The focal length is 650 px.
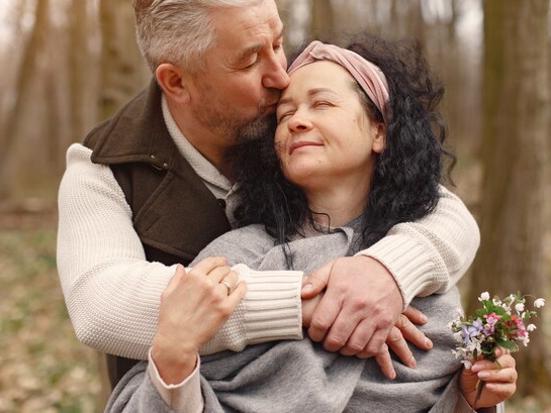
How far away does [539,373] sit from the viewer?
4787 mm

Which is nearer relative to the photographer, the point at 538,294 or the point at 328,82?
the point at 328,82

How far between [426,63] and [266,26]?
2.20 ft

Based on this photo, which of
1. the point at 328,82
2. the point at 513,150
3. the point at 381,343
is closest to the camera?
the point at 381,343

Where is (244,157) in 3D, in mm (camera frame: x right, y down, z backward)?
(-118, -188, -2470)

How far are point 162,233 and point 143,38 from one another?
79 centimetres

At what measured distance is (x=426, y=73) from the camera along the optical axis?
2529 millimetres

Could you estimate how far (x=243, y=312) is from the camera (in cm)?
186

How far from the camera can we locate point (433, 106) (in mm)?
2528

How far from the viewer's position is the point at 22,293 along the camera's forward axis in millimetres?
8654

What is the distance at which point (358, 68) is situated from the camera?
89.4 inches

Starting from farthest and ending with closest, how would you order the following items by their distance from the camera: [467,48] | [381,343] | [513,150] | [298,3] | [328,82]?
1. [467,48]
2. [298,3]
3. [513,150]
4. [328,82]
5. [381,343]

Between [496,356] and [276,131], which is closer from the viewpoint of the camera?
[496,356]

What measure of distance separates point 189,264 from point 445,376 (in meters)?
0.98

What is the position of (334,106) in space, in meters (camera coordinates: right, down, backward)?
(0.20, -0.34, -2.21)

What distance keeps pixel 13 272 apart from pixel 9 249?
5.14 feet

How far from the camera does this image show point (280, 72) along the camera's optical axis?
233 centimetres

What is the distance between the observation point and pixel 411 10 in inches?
855

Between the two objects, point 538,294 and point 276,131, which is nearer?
point 276,131

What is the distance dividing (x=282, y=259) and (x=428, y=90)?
3.06 feet

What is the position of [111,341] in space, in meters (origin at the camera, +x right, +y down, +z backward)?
(-0.49, 0.40, -1.95)

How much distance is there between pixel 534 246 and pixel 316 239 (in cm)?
305

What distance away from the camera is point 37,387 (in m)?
5.48
